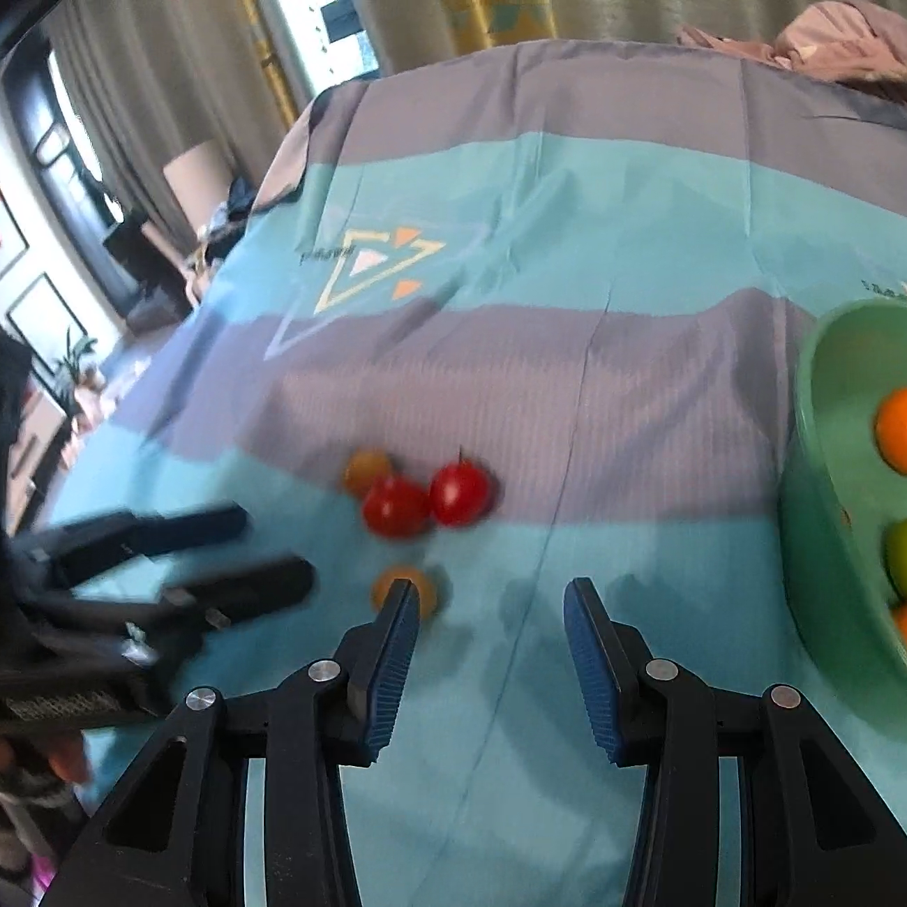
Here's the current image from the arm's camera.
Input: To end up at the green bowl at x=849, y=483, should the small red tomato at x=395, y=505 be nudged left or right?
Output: right
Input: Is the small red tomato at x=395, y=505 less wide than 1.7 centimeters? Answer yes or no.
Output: No
